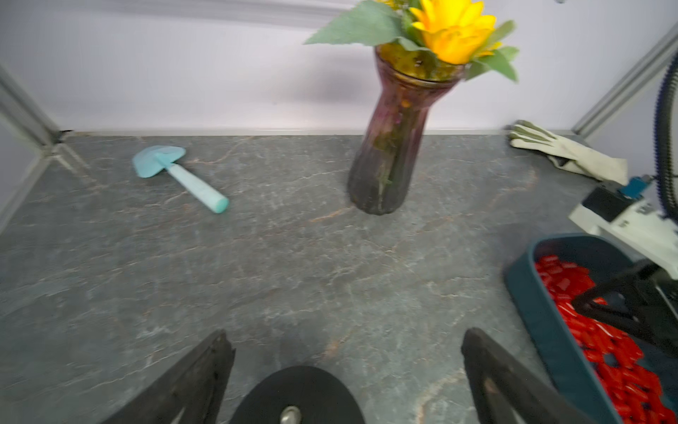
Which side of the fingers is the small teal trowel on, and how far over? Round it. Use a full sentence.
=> The side-to-side move that centers the gripper on the small teal trowel is 11 inches left.
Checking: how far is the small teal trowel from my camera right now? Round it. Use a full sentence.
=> From where the picture was taken, the small teal trowel is about 15 inches away.
